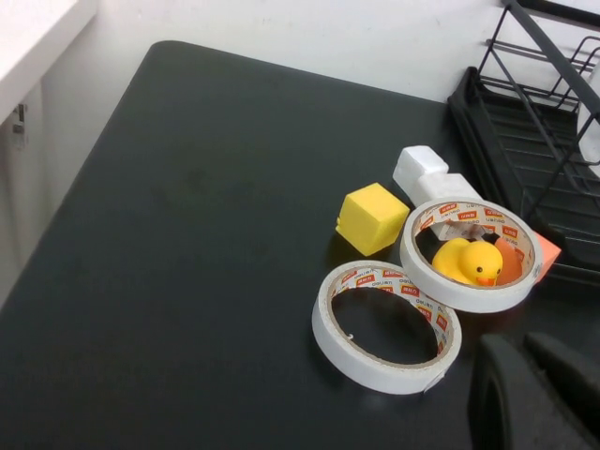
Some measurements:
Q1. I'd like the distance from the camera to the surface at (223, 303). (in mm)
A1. 361 mm.

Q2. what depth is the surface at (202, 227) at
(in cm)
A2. 41.3 cm.

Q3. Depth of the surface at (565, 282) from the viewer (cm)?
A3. 45.1 cm.

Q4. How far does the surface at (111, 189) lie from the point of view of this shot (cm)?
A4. 42.3 cm.

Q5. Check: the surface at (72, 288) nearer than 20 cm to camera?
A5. Nope.

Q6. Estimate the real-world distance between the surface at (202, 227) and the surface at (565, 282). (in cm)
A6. 28.7 cm.

